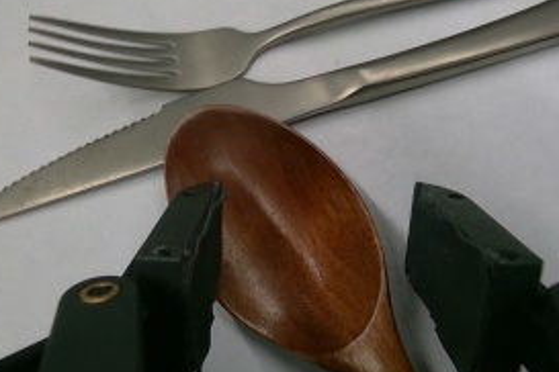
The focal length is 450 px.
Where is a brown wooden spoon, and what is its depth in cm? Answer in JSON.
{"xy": [289, 234], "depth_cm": 9.2}
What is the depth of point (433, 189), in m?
0.091
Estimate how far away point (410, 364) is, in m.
0.089
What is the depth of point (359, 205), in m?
0.090
